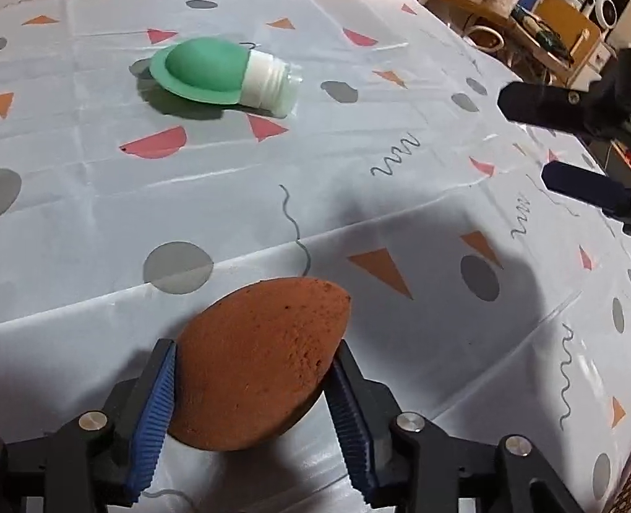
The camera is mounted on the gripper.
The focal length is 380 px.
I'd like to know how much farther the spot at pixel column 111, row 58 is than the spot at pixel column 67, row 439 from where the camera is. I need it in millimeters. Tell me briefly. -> Around 149 mm deeper.
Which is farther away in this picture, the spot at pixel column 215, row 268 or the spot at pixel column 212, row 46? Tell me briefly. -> The spot at pixel column 212, row 46, I'd say.
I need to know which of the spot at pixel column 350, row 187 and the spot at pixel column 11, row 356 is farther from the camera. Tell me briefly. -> It's the spot at pixel column 350, row 187.
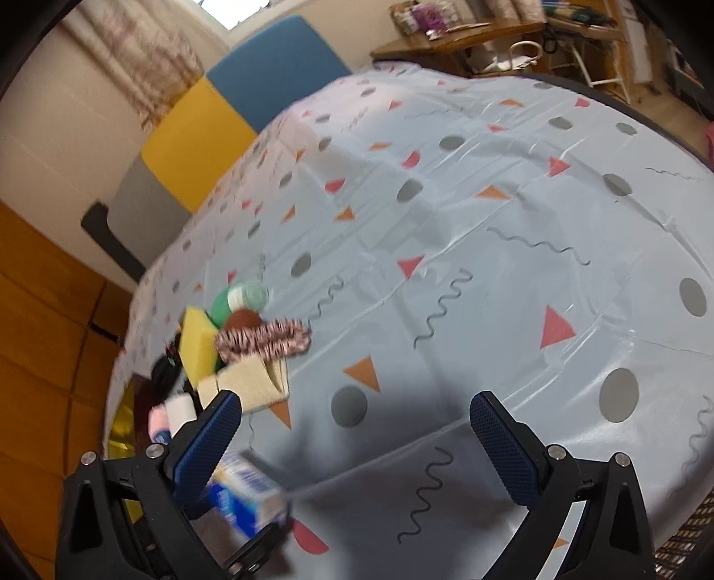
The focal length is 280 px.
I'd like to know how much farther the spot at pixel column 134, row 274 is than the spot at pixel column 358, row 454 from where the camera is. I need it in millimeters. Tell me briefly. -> Around 858 mm deeper.
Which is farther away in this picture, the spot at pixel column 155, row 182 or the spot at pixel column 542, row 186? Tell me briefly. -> The spot at pixel column 155, row 182, I'd say.
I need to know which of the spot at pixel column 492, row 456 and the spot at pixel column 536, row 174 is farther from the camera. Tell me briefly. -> It's the spot at pixel column 536, row 174.
